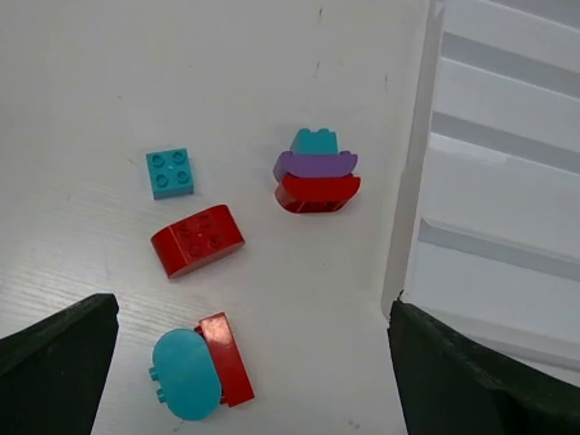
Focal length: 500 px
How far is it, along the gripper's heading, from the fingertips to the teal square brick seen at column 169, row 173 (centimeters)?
20.6 cm
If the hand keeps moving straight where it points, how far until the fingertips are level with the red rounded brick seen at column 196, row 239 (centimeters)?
15.1 cm
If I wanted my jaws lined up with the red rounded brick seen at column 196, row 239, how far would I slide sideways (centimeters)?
4.7 cm left
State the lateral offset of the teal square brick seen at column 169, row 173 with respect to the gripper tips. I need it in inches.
2.8 in left
